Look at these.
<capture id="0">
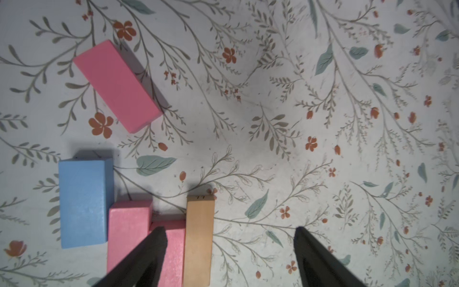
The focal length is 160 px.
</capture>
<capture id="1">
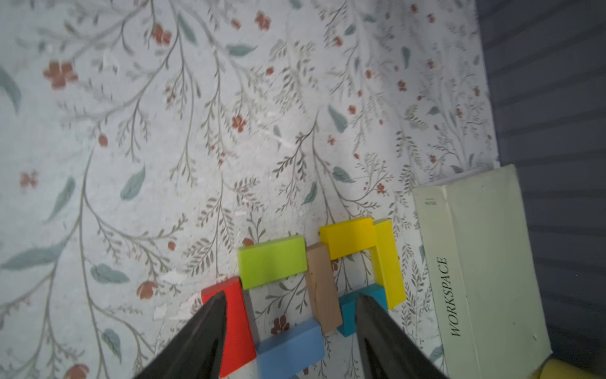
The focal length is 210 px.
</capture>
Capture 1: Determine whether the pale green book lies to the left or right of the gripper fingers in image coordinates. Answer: Right
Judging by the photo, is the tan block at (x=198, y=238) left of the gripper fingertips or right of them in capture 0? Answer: Left
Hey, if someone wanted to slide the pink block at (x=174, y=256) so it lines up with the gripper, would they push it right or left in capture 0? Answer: Right
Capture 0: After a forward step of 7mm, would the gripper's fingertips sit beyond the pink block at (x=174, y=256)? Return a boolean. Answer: False
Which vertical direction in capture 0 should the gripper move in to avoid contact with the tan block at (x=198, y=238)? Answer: Up
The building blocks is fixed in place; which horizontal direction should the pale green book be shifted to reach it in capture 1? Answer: Left
